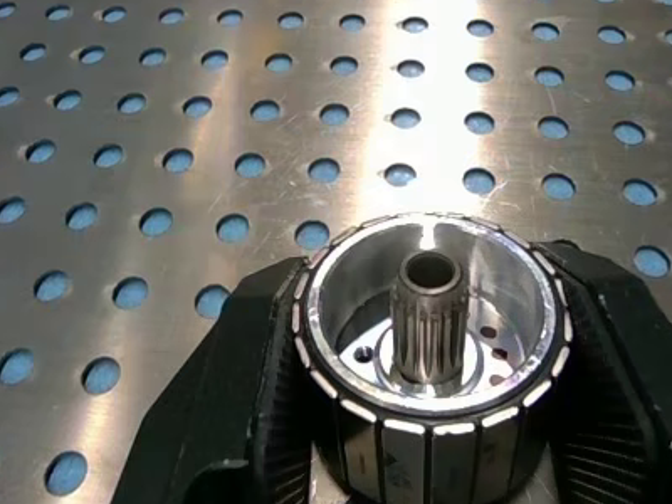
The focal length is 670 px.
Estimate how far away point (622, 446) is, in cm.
7.1
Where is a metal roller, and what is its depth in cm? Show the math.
Position in the image: (430, 346)
Edge pixels: (315, 389), (568, 335)
Span in pixels = sqrt((568 - 315)^2 + (389 - 335)^2) = 259 px
Real span ≈ 3.4 cm
Depth = focal length * real span / span in pixels = 670 * 3.4 / 259 = 8.8 cm
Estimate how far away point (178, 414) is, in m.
0.07
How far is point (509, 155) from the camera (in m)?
0.14
